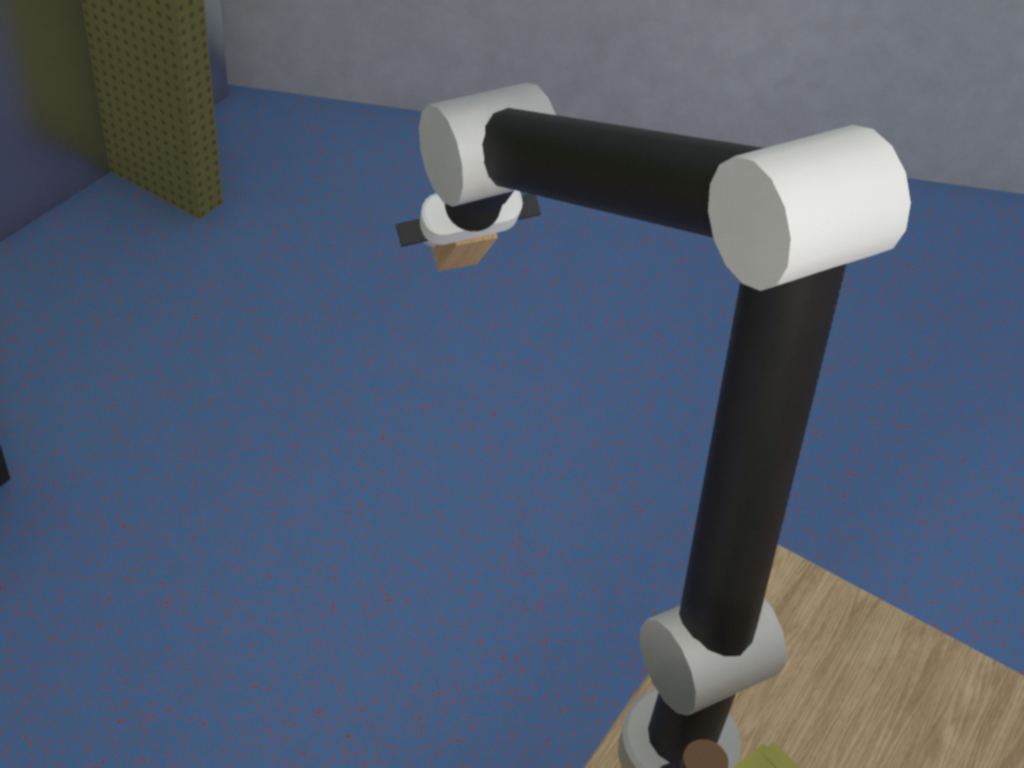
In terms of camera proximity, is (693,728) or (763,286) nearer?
(763,286)

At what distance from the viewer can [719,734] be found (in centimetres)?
104.6

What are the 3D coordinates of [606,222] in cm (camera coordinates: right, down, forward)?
(21.9, -37.5, 308.1)

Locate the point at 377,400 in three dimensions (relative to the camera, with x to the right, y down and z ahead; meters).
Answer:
(-0.266, 0.033, 2.628)

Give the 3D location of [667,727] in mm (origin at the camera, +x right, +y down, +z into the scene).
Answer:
(121, 268, 1036)

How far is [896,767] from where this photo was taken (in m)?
1.116

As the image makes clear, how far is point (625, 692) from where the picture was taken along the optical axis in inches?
87.01

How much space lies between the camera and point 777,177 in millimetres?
691

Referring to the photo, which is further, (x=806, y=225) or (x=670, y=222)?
(x=670, y=222)

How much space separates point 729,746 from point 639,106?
7.815 feet

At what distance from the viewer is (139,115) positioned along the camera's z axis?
286.5cm

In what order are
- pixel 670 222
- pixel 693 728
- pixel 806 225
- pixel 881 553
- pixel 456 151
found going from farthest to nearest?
pixel 881 553
pixel 693 728
pixel 456 151
pixel 670 222
pixel 806 225

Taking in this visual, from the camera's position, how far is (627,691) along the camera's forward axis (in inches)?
87.08

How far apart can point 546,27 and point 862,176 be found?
8.298 ft

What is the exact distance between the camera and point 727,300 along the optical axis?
292.3cm

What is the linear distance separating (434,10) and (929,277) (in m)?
1.307

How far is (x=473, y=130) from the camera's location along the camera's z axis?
0.934m

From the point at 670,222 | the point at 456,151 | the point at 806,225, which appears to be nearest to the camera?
the point at 806,225

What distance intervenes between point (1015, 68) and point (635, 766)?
248.2 centimetres

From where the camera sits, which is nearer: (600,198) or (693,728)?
(600,198)

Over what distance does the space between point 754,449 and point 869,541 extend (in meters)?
1.756

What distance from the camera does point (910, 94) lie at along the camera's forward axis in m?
3.136

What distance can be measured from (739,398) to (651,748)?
393 mm
